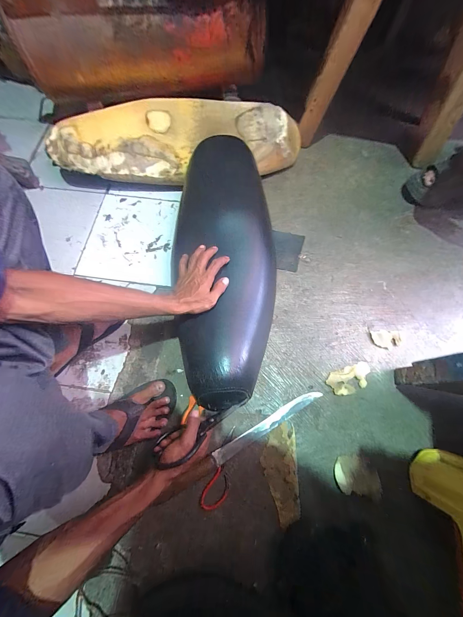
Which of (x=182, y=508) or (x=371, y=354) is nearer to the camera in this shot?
(x=182, y=508)

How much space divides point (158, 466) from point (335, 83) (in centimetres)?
97.1

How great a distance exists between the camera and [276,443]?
1.645 ft

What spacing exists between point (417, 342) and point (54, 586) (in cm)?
79.7

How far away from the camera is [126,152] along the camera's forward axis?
2.273 ft

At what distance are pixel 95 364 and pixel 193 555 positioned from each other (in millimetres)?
465

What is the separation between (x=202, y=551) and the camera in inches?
17.36

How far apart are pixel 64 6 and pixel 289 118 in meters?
0.58

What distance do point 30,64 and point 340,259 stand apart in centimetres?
93.6

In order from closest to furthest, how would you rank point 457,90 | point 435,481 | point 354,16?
point 435,481 → point 354,16 → point 457,90

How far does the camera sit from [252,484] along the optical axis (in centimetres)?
48.1

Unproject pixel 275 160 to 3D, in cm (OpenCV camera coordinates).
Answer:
(14.1, -45.3, 74.8)

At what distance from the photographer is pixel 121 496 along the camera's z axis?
35.2 centimetres

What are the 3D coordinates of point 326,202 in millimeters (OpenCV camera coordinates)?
(300, -327, 740)

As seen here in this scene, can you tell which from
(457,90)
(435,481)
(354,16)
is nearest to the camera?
(435,481)

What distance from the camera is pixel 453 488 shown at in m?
0.38

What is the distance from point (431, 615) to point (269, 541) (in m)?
0.28

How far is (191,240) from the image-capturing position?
0.67m

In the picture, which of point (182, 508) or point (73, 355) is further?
point (73, 355)

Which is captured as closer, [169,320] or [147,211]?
[169,320]

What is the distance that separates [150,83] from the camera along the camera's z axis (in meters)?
0.70

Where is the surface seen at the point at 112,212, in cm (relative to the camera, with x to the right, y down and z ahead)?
(-35.8, -28.7, 74.4)

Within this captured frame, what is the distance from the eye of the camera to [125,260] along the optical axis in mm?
692
